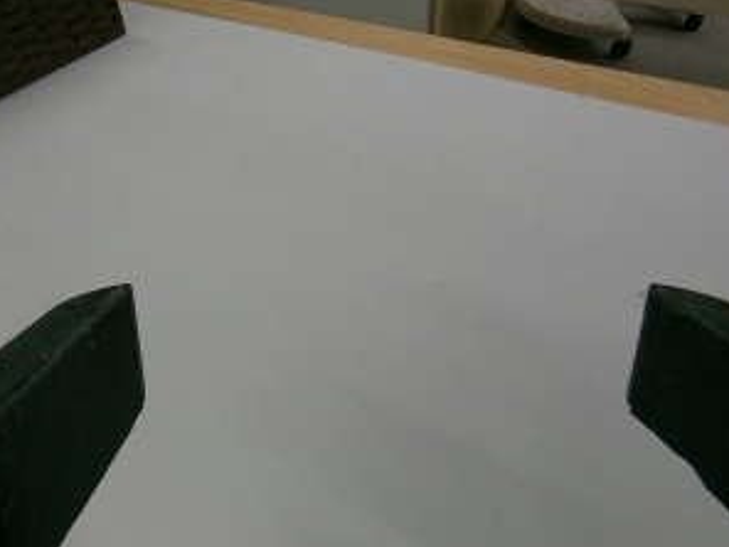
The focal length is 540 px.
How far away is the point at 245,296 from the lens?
0.267 metres

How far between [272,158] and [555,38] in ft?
5.683

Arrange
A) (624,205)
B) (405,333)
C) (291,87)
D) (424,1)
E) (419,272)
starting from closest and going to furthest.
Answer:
(405,333)
(419,272)
(624,205)
(291,87)
(424,1)

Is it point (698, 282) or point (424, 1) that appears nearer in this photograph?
point (698, 282)

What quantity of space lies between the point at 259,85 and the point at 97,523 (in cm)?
33.8

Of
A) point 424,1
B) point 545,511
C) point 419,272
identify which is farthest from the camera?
point 424,1

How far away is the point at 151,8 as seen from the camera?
0.556 m

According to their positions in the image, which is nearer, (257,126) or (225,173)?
(225,173)

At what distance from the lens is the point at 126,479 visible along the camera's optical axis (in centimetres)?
20.2

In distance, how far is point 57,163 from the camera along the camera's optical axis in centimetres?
35.7

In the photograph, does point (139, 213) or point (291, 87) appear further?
point (291, 87)

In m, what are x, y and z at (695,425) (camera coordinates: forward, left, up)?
(0.082, -0.049, -0.023)

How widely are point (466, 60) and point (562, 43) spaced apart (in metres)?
1.494

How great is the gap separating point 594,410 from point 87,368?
0.656ft

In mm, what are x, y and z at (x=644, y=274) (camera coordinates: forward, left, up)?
(269, -137, -1)

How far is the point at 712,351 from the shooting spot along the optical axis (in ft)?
0.258

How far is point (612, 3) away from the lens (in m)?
1.715

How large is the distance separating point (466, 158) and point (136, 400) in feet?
0.955

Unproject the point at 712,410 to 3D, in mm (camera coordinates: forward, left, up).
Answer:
(79, -50, -20)

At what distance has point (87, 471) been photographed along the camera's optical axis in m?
0.073

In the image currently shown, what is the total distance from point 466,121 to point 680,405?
316mm

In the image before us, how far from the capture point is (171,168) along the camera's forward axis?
1.141ft

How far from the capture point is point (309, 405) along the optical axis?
22.4 cm
